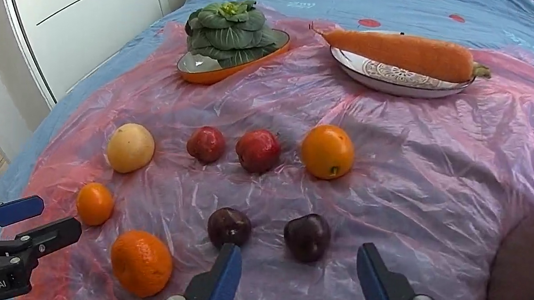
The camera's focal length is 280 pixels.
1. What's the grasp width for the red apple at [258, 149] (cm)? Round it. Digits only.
3
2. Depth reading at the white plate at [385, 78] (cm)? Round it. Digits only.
28
